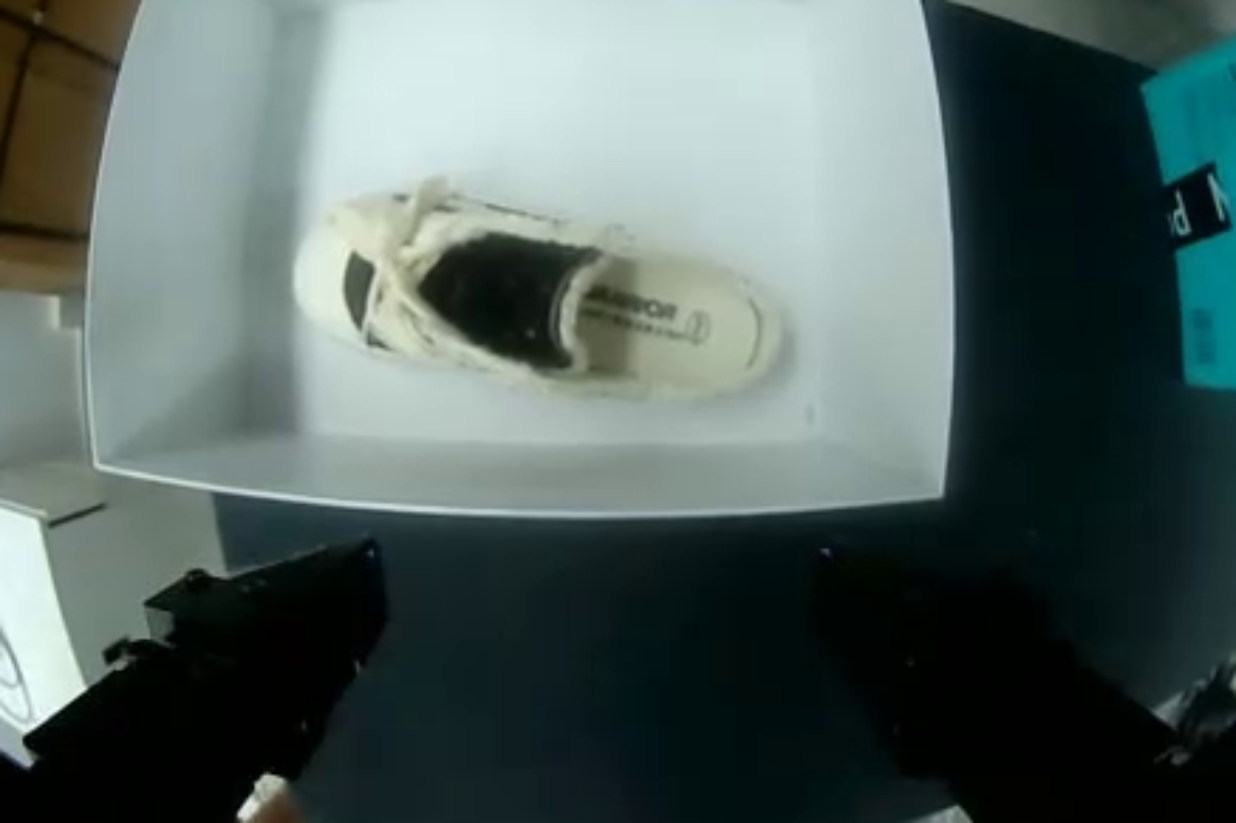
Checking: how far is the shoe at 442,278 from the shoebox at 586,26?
About 0.194 metres.
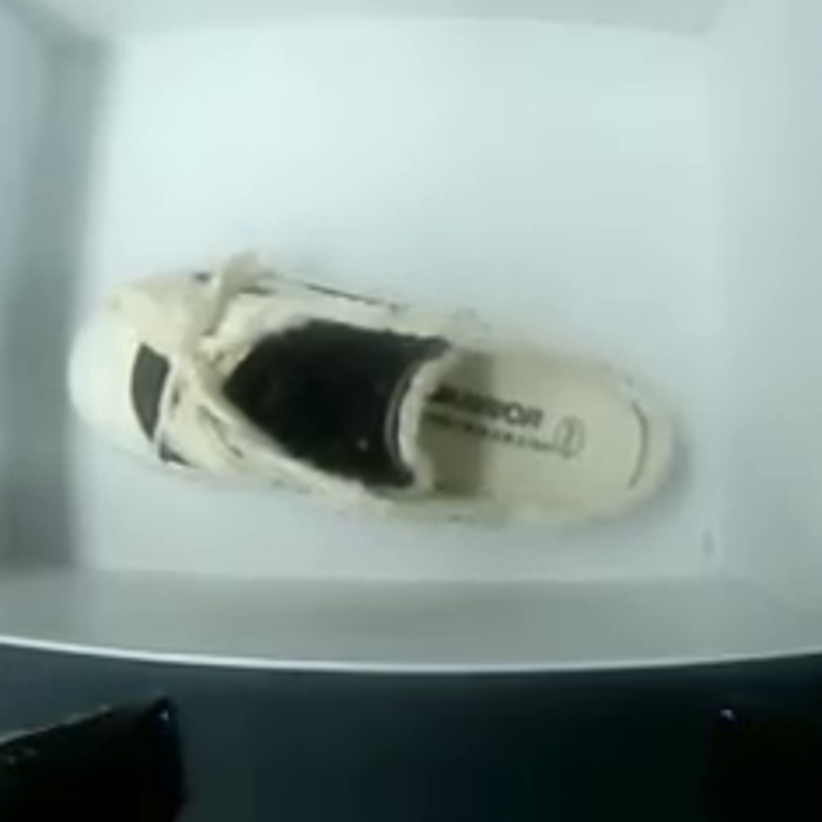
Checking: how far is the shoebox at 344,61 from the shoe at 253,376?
About 0.187 metres.
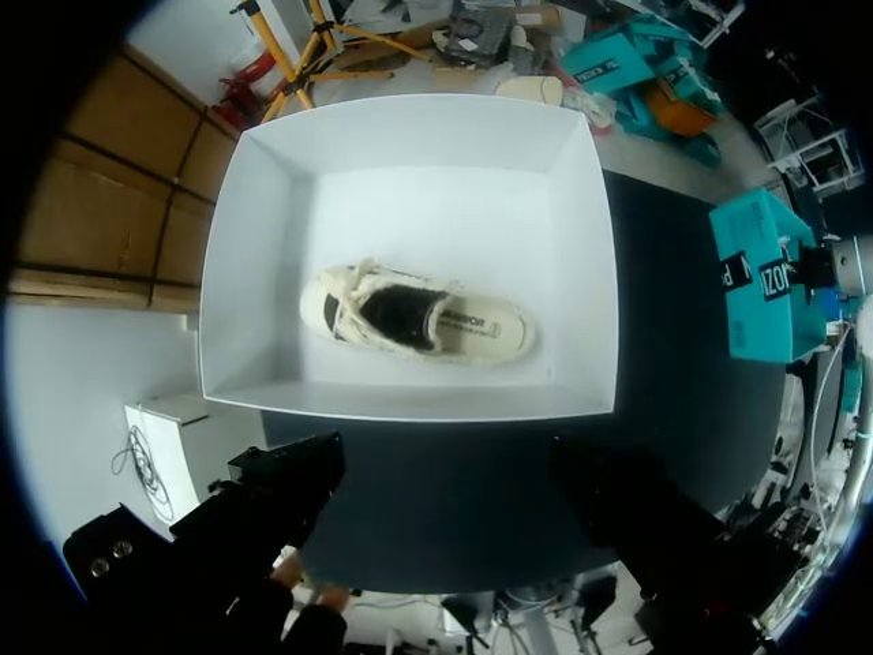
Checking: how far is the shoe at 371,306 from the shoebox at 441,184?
About 0.194 metres.
